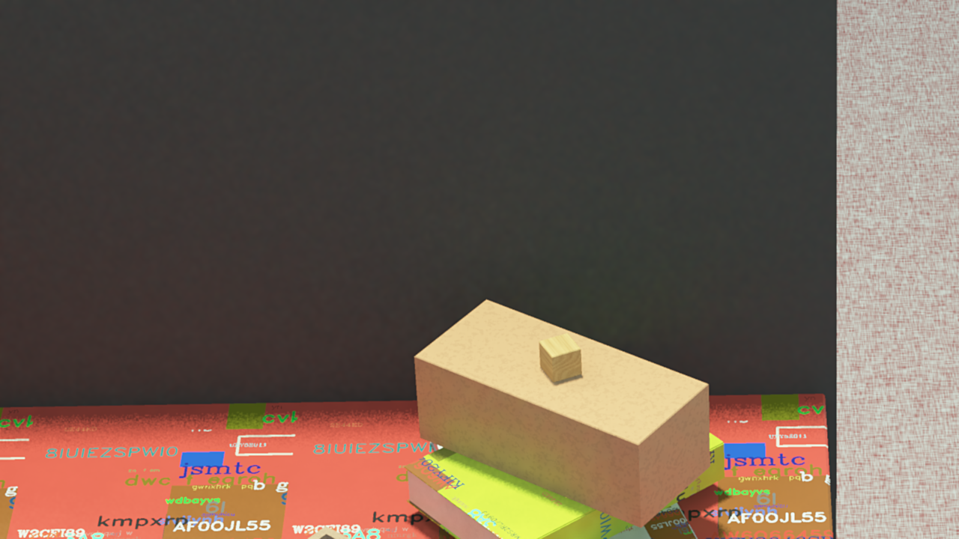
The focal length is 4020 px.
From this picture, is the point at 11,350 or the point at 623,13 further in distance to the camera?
the point at 11,350

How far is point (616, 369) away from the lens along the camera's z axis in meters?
3.225

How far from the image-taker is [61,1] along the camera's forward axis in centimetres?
322.4

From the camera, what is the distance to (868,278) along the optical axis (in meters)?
5.041

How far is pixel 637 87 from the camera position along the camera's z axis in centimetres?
324.8

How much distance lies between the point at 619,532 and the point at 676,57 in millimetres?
386

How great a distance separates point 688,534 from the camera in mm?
3234

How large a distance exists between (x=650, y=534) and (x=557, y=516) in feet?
0.277

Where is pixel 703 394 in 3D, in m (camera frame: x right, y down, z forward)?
(0.179, 0.100, 3.202)

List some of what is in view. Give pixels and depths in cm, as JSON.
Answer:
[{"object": "box", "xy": [567, 427], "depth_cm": 318.0}]

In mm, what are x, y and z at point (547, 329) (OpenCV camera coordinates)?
(55, 49, 3276)

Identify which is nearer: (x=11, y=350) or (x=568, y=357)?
(x=568, y=357)

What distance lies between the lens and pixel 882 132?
5328 millimetres

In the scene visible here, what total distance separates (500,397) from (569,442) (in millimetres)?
70

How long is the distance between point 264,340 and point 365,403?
0.105m

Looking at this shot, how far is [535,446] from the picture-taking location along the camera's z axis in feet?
10.551

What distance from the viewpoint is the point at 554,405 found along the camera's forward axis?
318.8 cm
